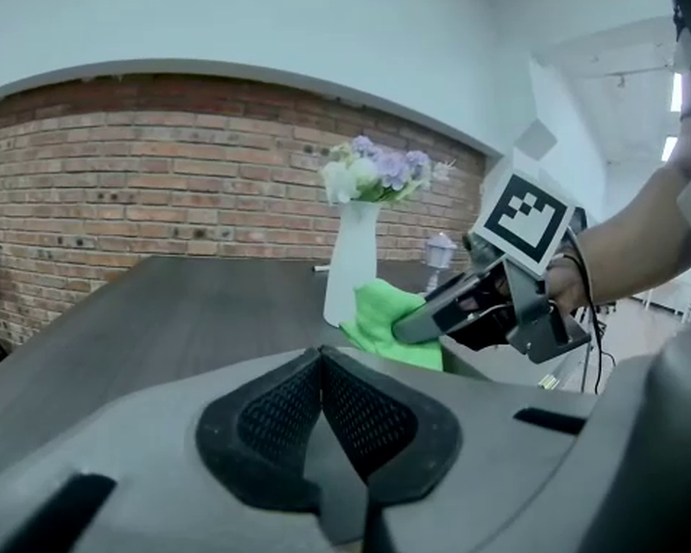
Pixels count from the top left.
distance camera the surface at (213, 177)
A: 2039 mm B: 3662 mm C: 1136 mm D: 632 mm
D
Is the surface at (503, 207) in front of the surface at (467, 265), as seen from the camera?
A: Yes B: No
A
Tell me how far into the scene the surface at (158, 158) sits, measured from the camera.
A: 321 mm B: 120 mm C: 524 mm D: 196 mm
C
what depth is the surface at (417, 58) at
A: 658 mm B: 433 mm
A
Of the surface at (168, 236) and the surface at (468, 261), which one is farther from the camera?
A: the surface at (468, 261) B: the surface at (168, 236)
A
